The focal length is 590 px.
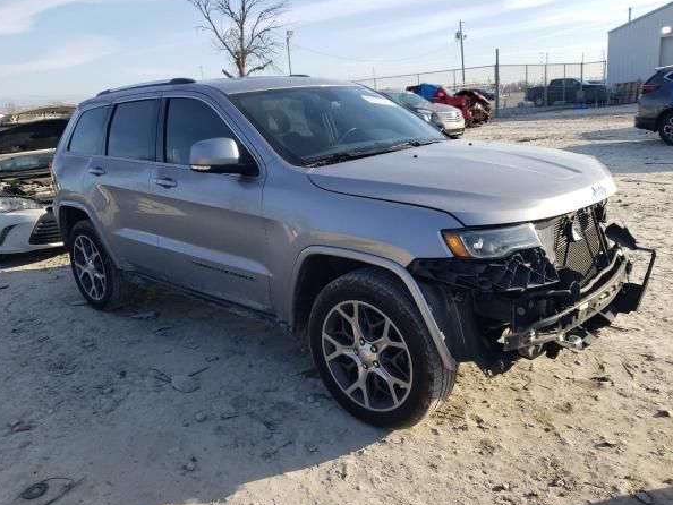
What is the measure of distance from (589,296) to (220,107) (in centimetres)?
250

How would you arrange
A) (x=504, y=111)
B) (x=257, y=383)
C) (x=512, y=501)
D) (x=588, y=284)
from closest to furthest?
(x=512, y=501) < (x=588, y=284) < (x=257, y=383) < (x=504, y=111)

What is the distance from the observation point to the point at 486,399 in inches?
136

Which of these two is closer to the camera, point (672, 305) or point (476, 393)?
point (476, 393)

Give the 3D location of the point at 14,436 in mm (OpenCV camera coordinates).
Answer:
(-1882, 1074, 3462)

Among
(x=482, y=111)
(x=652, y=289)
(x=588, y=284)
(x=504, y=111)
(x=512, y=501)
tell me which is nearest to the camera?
(x=512, y=501)

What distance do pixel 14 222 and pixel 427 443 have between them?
6040 mm

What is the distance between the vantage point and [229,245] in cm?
377

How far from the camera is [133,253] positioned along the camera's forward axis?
4.73m

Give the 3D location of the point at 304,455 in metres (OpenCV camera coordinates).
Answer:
(-0.17, 1.06, 3.08)

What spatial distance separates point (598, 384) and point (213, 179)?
8.76ft

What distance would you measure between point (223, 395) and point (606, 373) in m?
2.37

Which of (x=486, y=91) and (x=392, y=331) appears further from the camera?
(x=486, y=91)

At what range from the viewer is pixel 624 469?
9.08ft

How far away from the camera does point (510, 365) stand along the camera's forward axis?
2.87 metres

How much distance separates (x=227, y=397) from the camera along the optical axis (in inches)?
147

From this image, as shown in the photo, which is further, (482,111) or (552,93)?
(552,93)

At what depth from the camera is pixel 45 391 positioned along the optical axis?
399cm

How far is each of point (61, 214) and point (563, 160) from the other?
4.48 metres

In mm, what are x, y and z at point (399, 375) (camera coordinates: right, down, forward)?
(331, 646, 3111)

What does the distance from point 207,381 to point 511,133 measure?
55.3ft

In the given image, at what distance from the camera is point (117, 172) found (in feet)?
15.4

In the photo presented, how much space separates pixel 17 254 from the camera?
801cm
